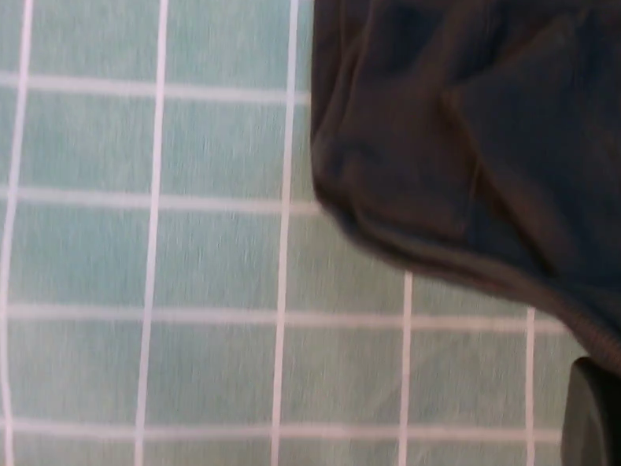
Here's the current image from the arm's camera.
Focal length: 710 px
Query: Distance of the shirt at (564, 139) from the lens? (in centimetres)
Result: 25.0 centimetres
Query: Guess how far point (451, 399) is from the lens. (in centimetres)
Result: 26.4 centimetres
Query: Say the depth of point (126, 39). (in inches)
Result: 10.4 inches
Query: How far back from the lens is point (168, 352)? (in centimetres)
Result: 26.2 centimetres
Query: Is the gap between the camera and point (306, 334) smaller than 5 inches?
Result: no
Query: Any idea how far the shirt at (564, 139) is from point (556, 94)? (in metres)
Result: 0.017 metres
